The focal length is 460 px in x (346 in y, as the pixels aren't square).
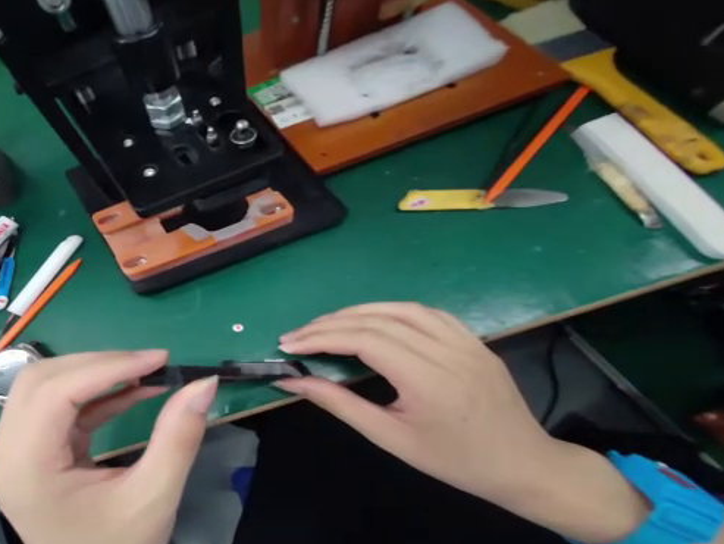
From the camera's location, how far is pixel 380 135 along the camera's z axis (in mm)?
338

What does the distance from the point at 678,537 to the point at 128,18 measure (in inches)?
14.04

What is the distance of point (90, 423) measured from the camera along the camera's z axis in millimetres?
176

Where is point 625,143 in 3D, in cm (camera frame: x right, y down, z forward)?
(13.6, -9.7, 37.1)

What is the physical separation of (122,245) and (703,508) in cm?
32.4

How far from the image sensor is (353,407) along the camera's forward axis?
251mm

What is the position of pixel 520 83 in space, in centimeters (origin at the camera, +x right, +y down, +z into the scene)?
(8.4, -15.2, 36.9)

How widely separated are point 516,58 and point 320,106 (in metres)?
0.124

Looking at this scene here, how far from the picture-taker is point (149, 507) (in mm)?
142

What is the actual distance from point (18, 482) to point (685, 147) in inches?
16.21

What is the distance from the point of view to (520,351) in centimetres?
109.0

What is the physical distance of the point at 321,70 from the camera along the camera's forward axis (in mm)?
345

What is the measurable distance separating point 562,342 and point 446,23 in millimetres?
891

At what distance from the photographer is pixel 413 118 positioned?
347 mm

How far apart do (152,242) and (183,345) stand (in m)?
0.091

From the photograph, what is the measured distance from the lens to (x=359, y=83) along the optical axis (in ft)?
1.125

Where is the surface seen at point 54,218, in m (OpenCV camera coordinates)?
(-0.220, -0.059, 0.297)

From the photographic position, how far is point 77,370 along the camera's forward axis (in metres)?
0.137
